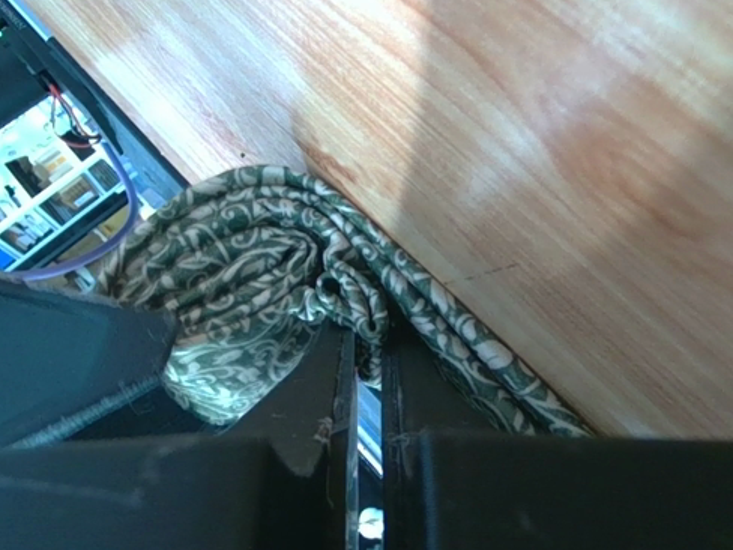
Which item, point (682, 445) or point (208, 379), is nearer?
point (682, 445)

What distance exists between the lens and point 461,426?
8.5cm

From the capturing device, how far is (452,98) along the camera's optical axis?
6.9cm

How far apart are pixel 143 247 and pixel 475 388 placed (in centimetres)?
7.8

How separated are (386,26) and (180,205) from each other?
0.085 metres

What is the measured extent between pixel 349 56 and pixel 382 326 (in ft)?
0.186

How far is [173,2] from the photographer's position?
0.420ft

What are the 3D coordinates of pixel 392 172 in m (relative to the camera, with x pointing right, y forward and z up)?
(0.004, 0.099, 0.016)

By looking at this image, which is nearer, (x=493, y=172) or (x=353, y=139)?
(x=493, y=172)

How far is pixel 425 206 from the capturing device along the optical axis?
0.098m

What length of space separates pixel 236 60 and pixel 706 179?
9.6cm

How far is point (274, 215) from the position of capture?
0.451 feet

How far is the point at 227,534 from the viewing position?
1.28 inches

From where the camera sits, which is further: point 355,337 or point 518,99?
point 355,337

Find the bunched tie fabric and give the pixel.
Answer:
[256, 253]

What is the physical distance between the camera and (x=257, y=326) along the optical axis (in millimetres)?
134

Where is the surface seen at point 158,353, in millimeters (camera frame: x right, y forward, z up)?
(-40, 126, -15)

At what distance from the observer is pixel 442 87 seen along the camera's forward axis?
0.227ft
